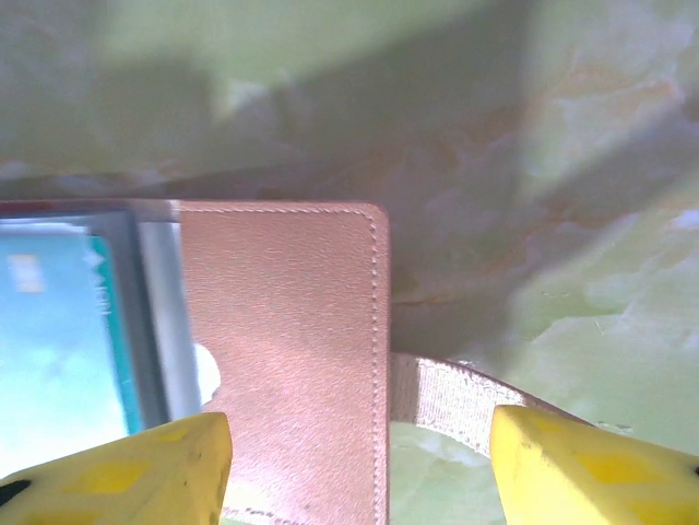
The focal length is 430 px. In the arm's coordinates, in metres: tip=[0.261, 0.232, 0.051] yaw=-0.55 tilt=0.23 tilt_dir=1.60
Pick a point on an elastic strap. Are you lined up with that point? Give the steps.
Elastic strap: pixel (448, 399)
Spot straight below the gripper: (373, 362)
Offset right in the image ≈ 0.023 m
Offset up in the image ≈ -0.016 m
Image right, in the arm's axes = (cos(yaw), sin(yaw)) = (cos(-0.55), sin(-0.55)) = (0.853, -0.523)
Image up, in the arm's axes = (-sin(yaw), cos(yaw)) = (0.523, 0.853)
Move = offset right * image right + offset up * image up = 0.023 * (0.853, -0.523) + (-0.016) * (0.523, 0.853) = (0.011, -0.026) m
New position = tip + move = (0.261, 0.232) + (0.011, -0.026) = (0.272, 0.206) m
Distance to move = sqrt(0.011^2 + (-0.026)^2) = 0.028 m
Lined up (within 0.02 m)? 0.028 >= 0.02, so no
